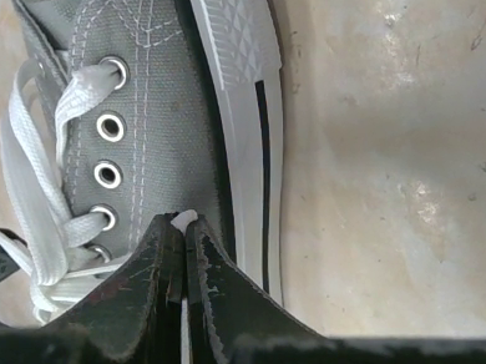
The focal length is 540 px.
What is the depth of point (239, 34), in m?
0.142
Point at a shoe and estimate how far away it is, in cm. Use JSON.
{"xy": [148, 76], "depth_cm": 14.5}
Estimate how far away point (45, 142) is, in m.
0.166
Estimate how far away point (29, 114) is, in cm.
16.5
